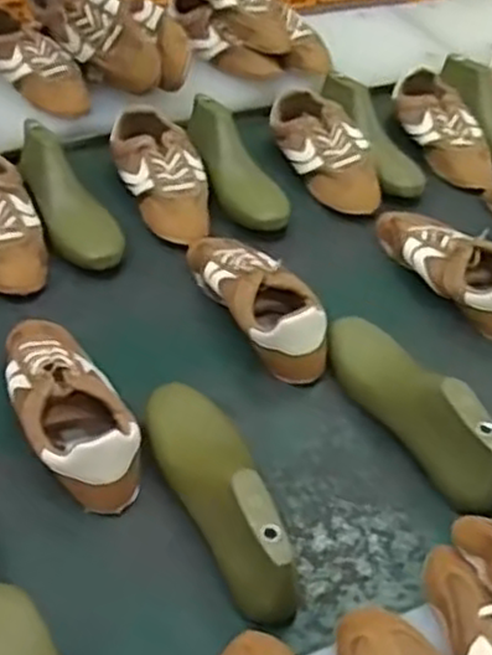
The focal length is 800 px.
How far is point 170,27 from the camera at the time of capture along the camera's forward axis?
1245 mm

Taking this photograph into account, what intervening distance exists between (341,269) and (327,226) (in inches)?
3.65

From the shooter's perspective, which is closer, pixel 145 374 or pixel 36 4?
pixel 145 374

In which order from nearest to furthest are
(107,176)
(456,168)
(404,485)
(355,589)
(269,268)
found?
(355,589) → (404,485) → (269,268) → (107,176) → (456,168)

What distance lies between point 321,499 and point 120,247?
16.95 inches

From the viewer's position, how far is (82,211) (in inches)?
41.02

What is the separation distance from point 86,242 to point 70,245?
0.075 ft

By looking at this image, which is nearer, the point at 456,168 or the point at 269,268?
the point at 269,268

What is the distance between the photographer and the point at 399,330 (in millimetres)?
990

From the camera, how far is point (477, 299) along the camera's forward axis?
3.110 feet

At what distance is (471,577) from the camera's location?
2.002 feet

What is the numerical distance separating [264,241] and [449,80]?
1.630ft

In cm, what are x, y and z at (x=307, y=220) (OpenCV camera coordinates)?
(8.6, -14.8, 114.4)

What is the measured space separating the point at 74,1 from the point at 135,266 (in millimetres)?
452

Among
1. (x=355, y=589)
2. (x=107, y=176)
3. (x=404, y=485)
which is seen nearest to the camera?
(x=355, y=589)

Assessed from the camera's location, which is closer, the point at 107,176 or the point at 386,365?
the point at 386,365

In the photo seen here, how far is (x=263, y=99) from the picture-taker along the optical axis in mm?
1342

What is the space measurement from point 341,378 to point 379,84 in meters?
0.65

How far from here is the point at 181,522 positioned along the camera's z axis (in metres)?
0.74

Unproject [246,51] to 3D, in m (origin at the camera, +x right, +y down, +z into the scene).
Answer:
(-0.002, -0.435, 1.315)

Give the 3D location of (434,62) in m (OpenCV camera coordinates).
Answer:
(0.321, -0.449, 1.425)

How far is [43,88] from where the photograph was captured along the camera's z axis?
46.60 inches

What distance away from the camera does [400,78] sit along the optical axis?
133.3 cm
